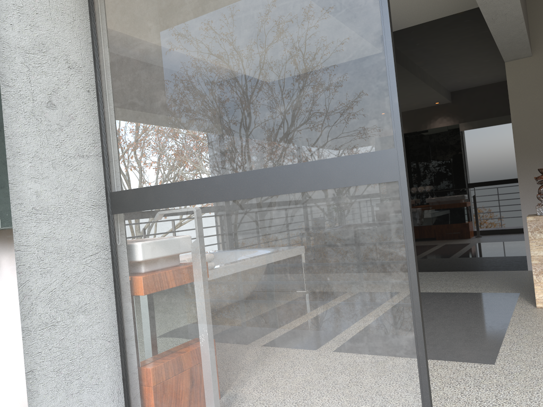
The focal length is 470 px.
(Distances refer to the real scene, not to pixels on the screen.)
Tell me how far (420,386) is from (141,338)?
1.63m

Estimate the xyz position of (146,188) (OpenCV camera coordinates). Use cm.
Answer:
(-50, -4, 186)

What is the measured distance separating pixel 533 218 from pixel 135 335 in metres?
2.97

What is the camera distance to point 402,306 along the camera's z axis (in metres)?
2.39

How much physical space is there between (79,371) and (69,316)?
217mm

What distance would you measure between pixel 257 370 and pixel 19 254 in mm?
1206

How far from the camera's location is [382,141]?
117 inches

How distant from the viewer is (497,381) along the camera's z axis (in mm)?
2296

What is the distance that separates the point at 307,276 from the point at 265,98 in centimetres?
274

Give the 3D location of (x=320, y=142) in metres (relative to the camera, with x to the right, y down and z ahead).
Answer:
(0.26, -0.30, 2.53)

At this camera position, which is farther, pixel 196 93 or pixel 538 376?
pixel 196 93

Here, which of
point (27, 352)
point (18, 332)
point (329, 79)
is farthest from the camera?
point (329, 79)

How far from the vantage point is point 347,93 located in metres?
3.35

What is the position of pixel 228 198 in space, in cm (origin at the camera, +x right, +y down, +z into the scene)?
(-15, 0, 166)

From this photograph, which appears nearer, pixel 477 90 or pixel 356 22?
pixel 356 22

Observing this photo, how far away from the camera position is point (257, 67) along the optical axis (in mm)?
3605

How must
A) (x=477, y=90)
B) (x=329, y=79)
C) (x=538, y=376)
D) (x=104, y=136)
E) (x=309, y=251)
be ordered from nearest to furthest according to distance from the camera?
(x=309, y=251), (x=104, y=136), (x=538, y=376), (x=329, y=79), (x=477, y=90)

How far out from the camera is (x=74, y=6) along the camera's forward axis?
1.95 m

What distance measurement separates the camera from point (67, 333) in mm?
1776

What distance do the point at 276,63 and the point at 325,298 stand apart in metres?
2.51

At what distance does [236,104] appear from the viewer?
347 centimetres

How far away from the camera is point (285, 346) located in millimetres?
2089

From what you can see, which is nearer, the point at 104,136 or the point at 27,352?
the point at 27,352
